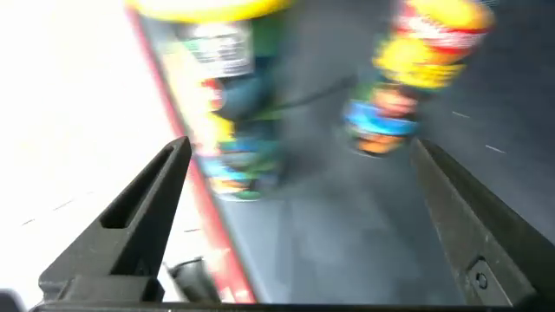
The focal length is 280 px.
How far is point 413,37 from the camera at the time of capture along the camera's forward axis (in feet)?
0.567

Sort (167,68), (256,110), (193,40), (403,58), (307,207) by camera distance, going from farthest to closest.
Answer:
(167,68)
(307,207)
(403,58)
(256,110)
(193,40)

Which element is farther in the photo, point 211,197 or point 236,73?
point 211,197

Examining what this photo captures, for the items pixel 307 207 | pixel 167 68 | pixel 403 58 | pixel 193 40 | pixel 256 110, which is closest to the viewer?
pixel 193 40

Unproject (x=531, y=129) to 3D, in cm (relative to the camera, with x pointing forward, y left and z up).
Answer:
(29.1, -25.5, 3.3)

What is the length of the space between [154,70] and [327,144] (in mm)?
235

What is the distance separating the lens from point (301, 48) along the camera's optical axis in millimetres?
383

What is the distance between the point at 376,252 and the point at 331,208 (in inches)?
2.21

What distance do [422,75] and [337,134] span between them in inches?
5.45

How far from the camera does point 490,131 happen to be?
1.017ft

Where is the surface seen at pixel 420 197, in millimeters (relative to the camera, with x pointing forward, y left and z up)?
(290, -143, -36)

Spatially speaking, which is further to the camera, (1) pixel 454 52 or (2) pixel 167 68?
(2) pixel 167 68

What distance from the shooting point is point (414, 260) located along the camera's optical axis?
0.859 ft

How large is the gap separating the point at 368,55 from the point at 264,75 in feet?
0.959

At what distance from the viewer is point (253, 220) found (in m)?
0.274

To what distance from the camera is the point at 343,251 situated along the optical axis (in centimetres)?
26.3

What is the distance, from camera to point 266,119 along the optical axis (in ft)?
0.554

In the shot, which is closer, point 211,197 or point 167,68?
point 211,197

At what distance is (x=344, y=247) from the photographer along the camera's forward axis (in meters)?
0.265

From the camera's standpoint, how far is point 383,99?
9.00 inches

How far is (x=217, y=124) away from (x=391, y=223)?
201 millimetres

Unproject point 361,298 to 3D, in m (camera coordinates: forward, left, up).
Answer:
(0.247, -0.070, -0.117)

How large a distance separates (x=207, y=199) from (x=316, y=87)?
0.186m
